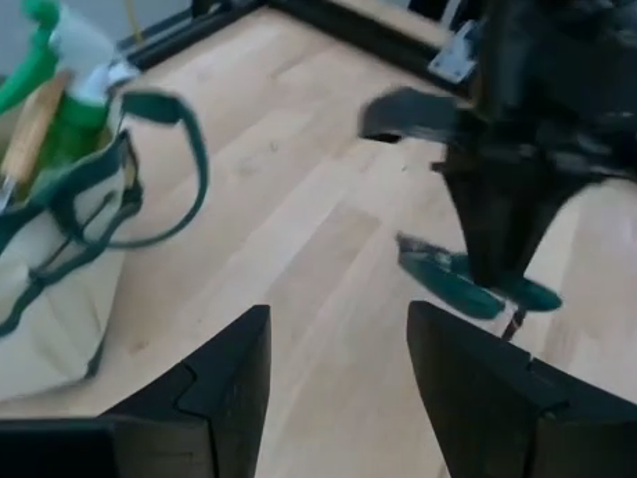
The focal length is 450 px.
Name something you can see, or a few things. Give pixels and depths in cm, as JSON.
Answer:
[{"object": "green spray bottle", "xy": [58, 45], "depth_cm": 24.3}]

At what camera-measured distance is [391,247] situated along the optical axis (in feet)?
1.49

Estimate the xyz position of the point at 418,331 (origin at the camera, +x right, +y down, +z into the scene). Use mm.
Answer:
(22, 20, 99)

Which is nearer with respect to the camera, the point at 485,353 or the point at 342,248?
the point at 485,353

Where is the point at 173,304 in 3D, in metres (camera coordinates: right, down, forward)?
(-0.122, 0.055, 0.369)

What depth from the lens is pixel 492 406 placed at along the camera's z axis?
0.231ft

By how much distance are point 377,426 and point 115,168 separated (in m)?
0.26

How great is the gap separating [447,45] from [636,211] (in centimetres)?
34.9

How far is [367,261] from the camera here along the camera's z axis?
43.8cm

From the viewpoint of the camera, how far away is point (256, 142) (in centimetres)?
51.2

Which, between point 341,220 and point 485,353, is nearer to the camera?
point 485,353

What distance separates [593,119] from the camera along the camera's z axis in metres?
0.22

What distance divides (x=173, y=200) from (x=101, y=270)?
15.6 centimetres

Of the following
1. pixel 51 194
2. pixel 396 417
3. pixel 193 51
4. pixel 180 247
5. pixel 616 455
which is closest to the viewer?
pixel 616 455

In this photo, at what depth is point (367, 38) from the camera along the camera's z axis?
2.212ft

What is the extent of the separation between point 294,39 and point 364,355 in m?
0.49

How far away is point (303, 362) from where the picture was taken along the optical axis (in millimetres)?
362

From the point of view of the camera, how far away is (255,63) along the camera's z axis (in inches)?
23.86
